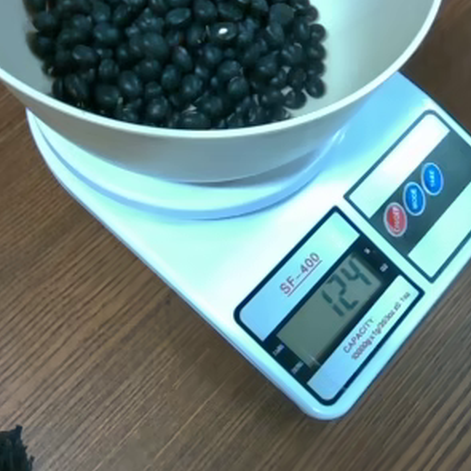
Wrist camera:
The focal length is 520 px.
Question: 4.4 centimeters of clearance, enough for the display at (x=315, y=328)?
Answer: Yes

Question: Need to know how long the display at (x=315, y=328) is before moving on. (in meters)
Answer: Roughly 0.050 meters

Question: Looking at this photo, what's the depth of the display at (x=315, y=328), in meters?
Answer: Roughly 0.217 meters

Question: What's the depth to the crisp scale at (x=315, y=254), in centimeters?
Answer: Roughly 22.3 centimeters

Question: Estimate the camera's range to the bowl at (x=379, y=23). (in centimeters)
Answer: Roughly 20.2 centimeters

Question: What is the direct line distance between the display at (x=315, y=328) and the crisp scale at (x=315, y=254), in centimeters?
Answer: Roughly 3.1 centimeters

